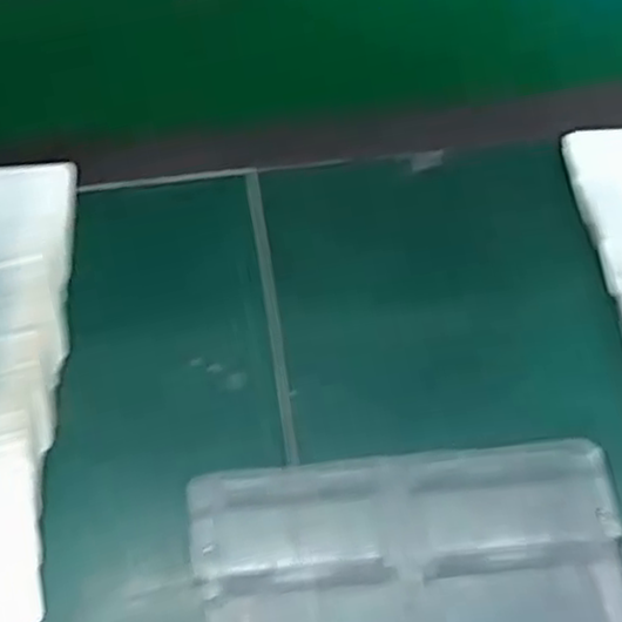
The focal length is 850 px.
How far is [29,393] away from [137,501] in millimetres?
80

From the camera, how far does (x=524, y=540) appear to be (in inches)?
17.55

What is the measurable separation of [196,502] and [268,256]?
145 mm

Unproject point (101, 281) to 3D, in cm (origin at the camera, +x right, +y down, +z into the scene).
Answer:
(-12.2, -1.8, 49.2)

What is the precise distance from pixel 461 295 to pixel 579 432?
92 mm

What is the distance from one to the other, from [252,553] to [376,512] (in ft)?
0.21

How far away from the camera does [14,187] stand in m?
0.51

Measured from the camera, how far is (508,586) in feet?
1.44

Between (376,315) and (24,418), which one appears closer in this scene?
(24,418)

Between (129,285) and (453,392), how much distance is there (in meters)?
0.19

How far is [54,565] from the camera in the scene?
0.44m

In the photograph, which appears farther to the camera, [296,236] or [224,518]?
[296,236]

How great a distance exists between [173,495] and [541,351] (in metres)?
0.21

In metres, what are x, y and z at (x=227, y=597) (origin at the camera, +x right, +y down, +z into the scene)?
(-0.041, 0.132, 0.430)

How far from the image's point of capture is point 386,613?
43.0cm

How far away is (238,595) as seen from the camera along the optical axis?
16.99 inches

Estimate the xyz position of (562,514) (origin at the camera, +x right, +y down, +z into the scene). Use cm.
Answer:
(11.9, 9.4, 44.7)

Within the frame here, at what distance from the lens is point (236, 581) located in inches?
17.06

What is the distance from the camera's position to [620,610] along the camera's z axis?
434mm

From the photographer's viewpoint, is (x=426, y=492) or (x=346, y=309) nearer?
(x=426, y=492)

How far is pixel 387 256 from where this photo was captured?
503 millimetres
